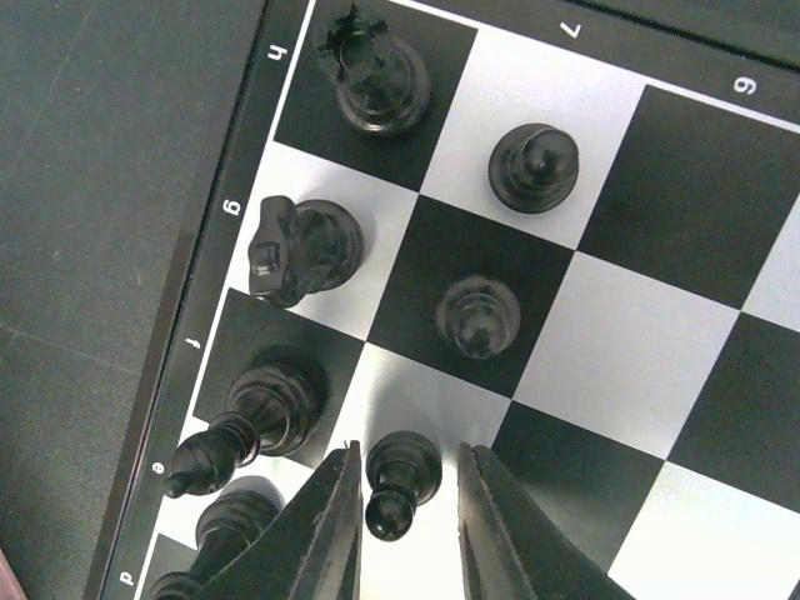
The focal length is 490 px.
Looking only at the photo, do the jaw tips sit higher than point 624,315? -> no
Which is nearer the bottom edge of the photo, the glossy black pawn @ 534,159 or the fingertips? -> the fingertips
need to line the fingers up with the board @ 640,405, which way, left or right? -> right
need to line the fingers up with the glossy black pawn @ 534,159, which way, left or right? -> right
